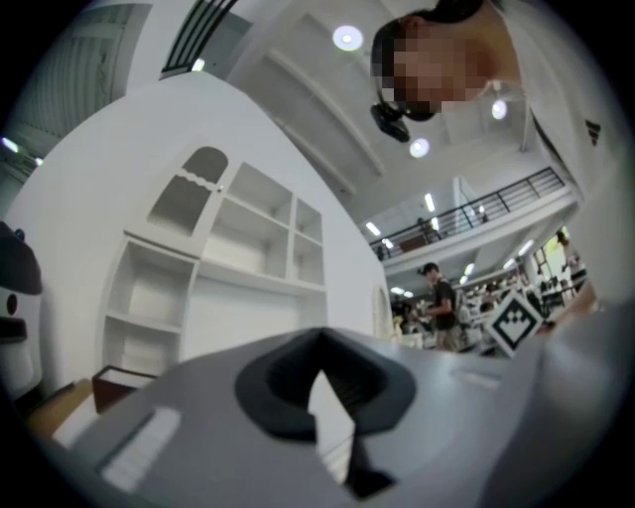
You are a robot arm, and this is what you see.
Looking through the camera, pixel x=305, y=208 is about 1.10 m away.
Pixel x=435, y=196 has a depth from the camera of 5.10 m.
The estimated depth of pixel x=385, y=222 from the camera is 6.33 m.
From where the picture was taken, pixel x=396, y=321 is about 2.19 m away.
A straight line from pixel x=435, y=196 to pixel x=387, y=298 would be 5.65 m long.
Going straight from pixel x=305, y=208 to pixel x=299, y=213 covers 0.07 m.
